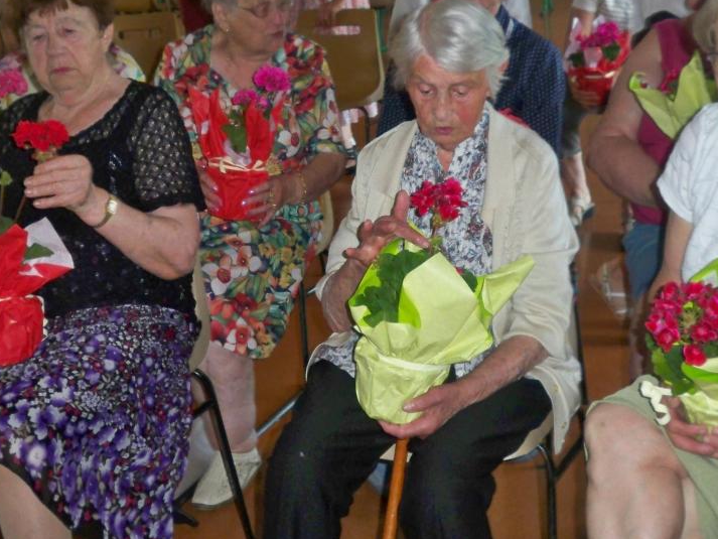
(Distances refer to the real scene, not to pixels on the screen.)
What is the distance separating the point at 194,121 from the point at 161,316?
0.70 metres

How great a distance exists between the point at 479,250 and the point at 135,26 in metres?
4.54

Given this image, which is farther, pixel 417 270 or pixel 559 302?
pixel 559 302

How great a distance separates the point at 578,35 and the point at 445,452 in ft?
7.85

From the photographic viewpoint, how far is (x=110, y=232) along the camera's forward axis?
239 cm

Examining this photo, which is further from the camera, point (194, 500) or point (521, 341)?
point (194, 500)

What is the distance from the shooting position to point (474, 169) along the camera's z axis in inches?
97.3

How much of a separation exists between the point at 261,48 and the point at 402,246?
1.40 metres

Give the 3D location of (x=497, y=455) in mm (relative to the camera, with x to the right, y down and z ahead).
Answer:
(253, 339, 2246)

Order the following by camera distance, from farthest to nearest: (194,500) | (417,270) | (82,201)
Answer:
1. (194,500)
2. (82,201)
3. (417,270)

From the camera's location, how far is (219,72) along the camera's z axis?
3.25 metres

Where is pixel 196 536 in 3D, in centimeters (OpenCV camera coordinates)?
(-40, 66, 301)

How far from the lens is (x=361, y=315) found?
197 cm

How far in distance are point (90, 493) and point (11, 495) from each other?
155 mm

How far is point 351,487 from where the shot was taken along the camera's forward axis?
2.31 meters

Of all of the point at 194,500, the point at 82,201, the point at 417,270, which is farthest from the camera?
the point at 194,500

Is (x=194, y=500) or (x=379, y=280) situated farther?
(x=194, y=500)

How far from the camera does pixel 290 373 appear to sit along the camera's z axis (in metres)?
3.98

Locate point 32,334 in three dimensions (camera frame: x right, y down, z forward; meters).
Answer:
(-0.62, 0.12, 2.29)

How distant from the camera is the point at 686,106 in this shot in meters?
2.46

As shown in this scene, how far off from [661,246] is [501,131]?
60 cm

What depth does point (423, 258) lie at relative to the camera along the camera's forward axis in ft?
6.37

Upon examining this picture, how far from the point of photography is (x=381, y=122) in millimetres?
3020
